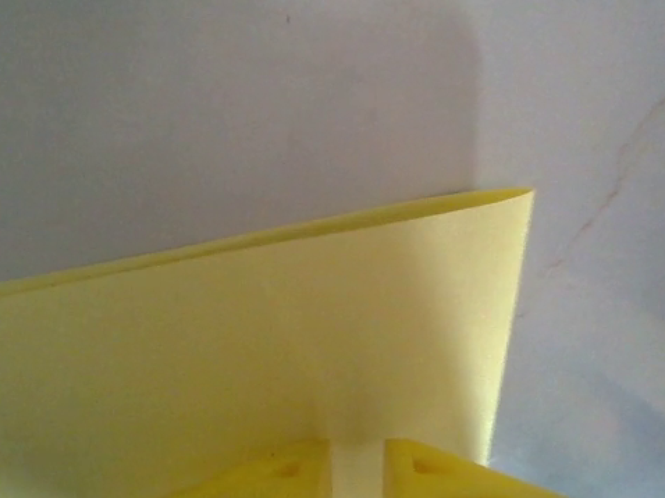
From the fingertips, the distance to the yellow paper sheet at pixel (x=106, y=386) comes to 4.4 cm.
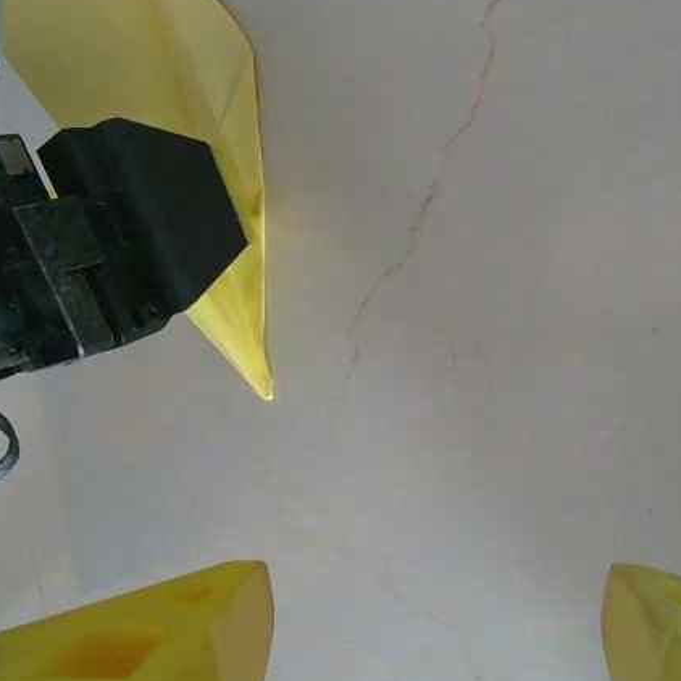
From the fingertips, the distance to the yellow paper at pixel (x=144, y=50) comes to 27.9 cm.
